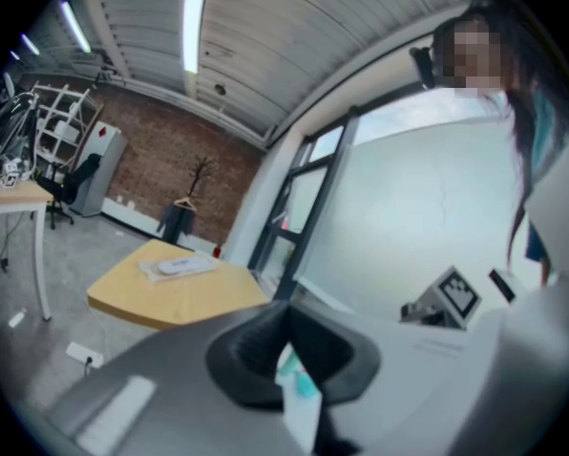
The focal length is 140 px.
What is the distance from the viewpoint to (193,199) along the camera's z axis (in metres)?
2.437

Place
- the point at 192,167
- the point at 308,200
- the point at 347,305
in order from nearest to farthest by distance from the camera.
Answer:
1. the point at 347,305
2. the point at 308,200
3. the point at 192,167

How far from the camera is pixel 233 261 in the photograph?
181.9 cm

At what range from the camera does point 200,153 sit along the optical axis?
2.381m

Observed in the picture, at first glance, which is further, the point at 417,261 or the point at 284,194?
the point at 284,194

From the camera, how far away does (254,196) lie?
80.15 inches

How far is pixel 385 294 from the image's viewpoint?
58.7cm

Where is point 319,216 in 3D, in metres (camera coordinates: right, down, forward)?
(0.283, -0.094, 1.147)

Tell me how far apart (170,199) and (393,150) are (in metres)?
3.221

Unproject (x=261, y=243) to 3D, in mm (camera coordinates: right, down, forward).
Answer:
(-319, 208, 1936)

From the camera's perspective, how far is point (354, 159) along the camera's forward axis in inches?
43.84

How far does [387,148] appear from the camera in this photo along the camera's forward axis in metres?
0.839

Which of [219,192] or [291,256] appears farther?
[219,192]

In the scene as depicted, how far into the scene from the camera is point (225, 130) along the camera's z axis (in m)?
2.508

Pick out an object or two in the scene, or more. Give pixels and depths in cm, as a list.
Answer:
- bag (178, 266): 49.6 cm

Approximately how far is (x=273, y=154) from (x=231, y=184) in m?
1.087

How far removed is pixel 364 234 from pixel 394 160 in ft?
1.802

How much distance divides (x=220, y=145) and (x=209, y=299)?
2986mm
